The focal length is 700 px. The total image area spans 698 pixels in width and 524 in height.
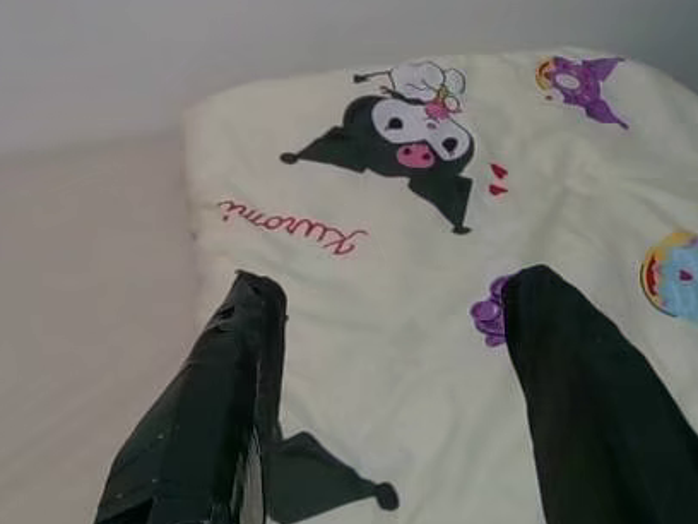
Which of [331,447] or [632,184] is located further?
[632,184]

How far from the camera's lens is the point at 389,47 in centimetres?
91.5

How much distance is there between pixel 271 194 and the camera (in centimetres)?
70.8

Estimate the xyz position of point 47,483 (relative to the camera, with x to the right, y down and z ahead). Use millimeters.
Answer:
(-234, 172, 541)

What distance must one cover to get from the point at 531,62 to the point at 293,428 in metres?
0.582

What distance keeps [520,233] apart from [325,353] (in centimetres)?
24.6

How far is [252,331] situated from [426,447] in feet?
1.416

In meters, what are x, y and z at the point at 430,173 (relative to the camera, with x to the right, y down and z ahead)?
(0.086, -0.093, 0.745)

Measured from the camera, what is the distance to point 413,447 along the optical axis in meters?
0.498

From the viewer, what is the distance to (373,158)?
0.754 meters

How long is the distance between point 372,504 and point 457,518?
5.6cm

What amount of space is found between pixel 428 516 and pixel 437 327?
163 mm

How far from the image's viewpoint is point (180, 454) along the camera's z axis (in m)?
0.069

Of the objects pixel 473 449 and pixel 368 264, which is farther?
pixel 368 264

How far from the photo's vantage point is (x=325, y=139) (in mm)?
767

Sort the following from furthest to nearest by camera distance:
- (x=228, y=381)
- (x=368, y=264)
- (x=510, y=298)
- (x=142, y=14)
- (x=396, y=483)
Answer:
(x=142, y=14)
(x=368, y=264)
(x=396, y=483)
(x=510, y=298)
(x=228, y=381)

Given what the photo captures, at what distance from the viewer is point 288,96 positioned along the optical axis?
2.653ft

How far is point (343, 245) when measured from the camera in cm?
66.0

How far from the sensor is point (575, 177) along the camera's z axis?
0.762m

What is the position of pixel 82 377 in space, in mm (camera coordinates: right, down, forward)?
(-235, 102, 615)

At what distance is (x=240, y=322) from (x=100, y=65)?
0.835 m

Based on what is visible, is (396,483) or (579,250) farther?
(579,250)

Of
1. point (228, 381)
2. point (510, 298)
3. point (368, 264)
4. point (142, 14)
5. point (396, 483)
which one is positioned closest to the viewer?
point (228, 381)
